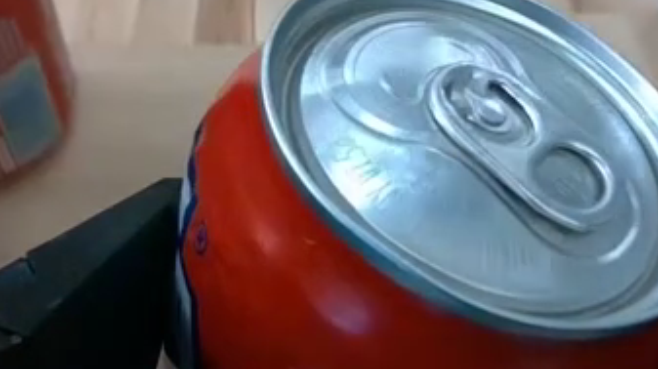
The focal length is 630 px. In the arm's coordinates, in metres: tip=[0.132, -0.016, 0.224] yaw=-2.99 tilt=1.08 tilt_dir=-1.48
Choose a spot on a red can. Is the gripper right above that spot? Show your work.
Red can: at (440, 227)
Spot straight below the gripper: (394, 207)
Error right in the image ≈ -0.002 m
Error up in the image ≈ -0.022 m
Image right, in the arm's axes = (cos(yaw), sin(yaw)) = (cos(-2.99), sin(-2.99)) = (-0.989, -0.151)
Image up, in the arm's axes = (-sin(yaw), cos(yaw)) = (0.151, -0.989)
Move = error right × image right + error up × image up = -0.002 × (-0.989, -0.151) + (-0.022) × (0.151, -0.989) = (-0.001, 0.022) m
Target = tip + move = (0.132, -0.016) + (-0.001, 0.022) = (0.131, 0.006) m
Distance to move = √((-0.001)² + 0.022²) = 0.022 m
Lined up (within 0.02 m)? 0.022 ≥ 0.02, so no
